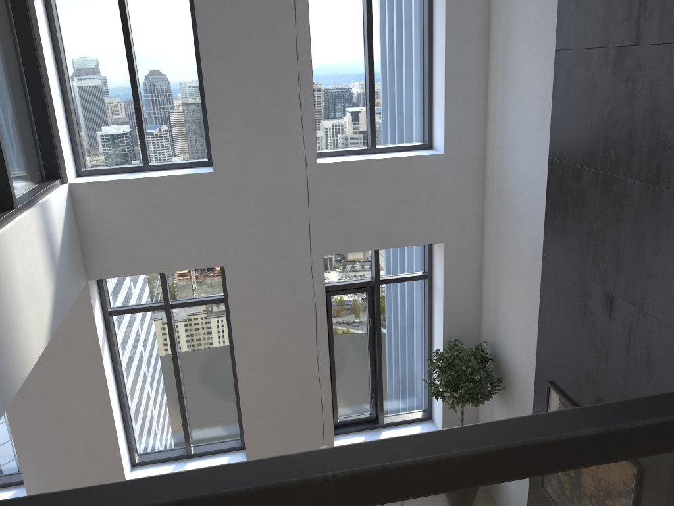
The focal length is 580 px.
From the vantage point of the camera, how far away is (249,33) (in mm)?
5235

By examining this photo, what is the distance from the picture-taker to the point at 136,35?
549 cm

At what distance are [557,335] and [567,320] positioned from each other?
0.20m

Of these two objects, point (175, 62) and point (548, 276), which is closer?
point (548, 276)

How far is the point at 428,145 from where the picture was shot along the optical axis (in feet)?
20.4

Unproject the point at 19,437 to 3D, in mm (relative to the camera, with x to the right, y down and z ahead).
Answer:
(-3238, 1882, 5951)

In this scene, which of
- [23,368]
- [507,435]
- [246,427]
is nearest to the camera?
[507,435]

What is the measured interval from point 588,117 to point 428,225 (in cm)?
255

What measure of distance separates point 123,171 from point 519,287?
3996mm

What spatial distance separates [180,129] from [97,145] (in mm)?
810

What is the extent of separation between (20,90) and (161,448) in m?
4.17

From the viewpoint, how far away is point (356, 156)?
6.00m

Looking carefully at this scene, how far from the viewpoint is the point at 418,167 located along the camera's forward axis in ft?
19.4

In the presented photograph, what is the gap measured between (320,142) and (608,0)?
324cm

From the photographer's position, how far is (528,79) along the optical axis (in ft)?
16.5

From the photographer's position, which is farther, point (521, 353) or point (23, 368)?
point (521, 353)

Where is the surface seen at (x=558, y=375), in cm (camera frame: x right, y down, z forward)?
(167, 92, 441)

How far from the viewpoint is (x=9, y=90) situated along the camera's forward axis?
15.0 feet

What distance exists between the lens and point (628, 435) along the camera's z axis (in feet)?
2.20

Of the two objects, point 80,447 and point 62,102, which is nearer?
point 62,102

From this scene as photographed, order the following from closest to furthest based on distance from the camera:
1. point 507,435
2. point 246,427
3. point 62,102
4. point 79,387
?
point 507,435 → point 62,102 → point 79,387 → point 246,427

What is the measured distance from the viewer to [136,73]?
553cm

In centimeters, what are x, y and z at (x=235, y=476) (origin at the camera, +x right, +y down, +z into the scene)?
(-11, 24, 62)
